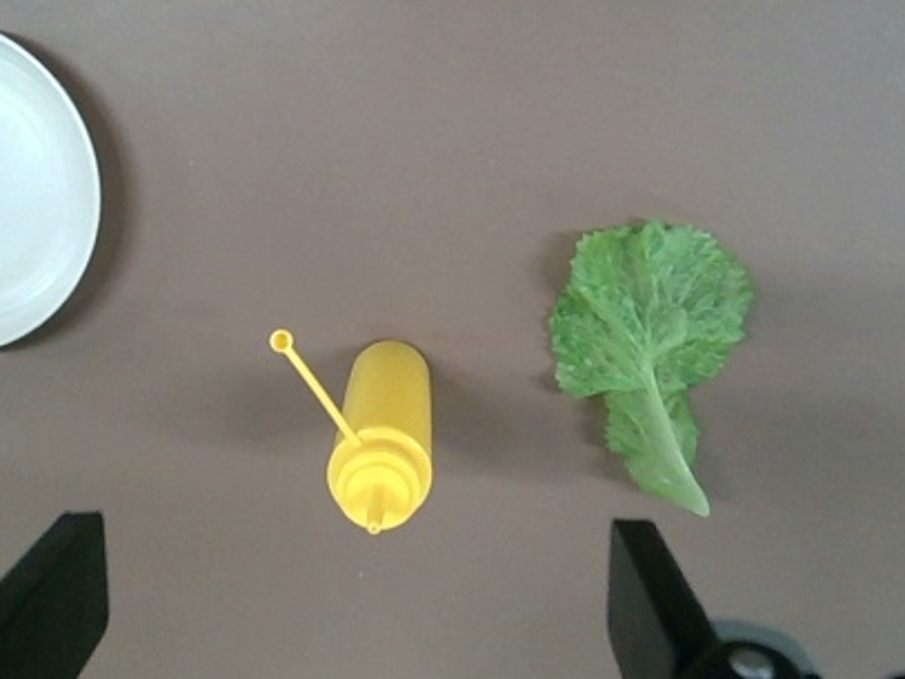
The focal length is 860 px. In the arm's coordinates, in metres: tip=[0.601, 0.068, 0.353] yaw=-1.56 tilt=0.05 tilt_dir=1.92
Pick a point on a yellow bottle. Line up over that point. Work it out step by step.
Yellow bottle: pixel (379, 470)
Where the gripper would land: (424, 246)
Gap right in the picture ~ -0.016 m
Gap up in the picture ~ -0.077 m
Picture right, in the arm's axes = (cos(yaw), sin(yaw)) = (cos(-1.56), sin(-1.56)) = (0.011, -1.000)
Picture up, in the arm's axes = (-sin(yaw), cos(yaw)) = (1.000, 0.011)
Move = gap right * picture right + gap up * picture up = -0.016 * (0.011, -1.000) + (-0.077) * (1.000, 0.011) = (-0.077, 0.015) m
New position = tip + move = (0.601, 0.068) + (-0.077, 0.015) = (0.524, 0.083) m
Distance to move = sqrt((-0.077)**2 + 0.015**2) = 0.078 m
Lined up already (within 0.02 m)? 0.078 >= 0.02, so no
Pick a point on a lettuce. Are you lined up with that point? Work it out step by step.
Lettuce: pixel (645, 321)
Where the gripper would land: (424, 246)
Gap right in the picture ~ 0.128 m
Gap up in the picture ~ -0.041 m
Picture right, in the arm's axes = (cos(yaw), sin(yaw)) = (cos(-1.56), sin(-1.56)) = (0.011, -1.000)
Picture up, in the arm's axes = (-sin(yaw), cos(yaw)) = (1.000, 0.011)
Move = gap right * picture right + gap up * picture up = 0.128 * (0.011, -1.000) + (-0.041) * (1.000, 0.011) = (-0.040, -0.128) m
New position = tip + move = (0.601, 0.068) + (-0.040, -0.128) = (0.561, -0.060) m
Distance to move = sqrt((-0.040)**2 + (-0.128)**2) = 0.134 m
Lined up (within 0.02 m)? 0.134 >= 0.02, so no
